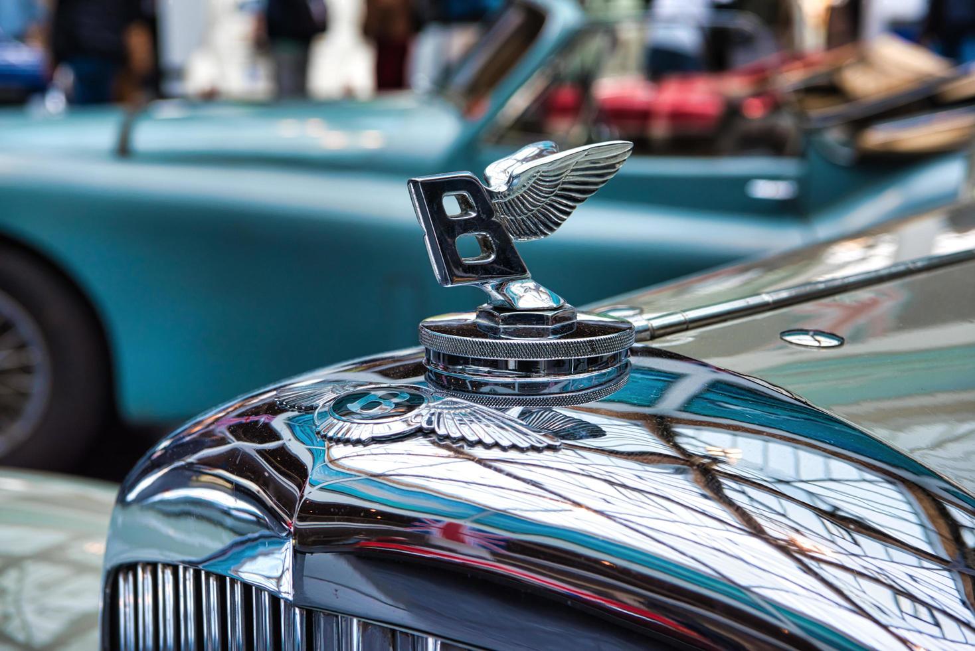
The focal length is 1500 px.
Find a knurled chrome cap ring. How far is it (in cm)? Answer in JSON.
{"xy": [513, 348], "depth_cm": 52.1}
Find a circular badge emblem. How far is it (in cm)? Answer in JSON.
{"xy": [376, 404], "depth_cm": 53.0}
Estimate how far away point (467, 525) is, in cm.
47.4
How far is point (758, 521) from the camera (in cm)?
46.7
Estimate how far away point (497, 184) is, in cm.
55.7
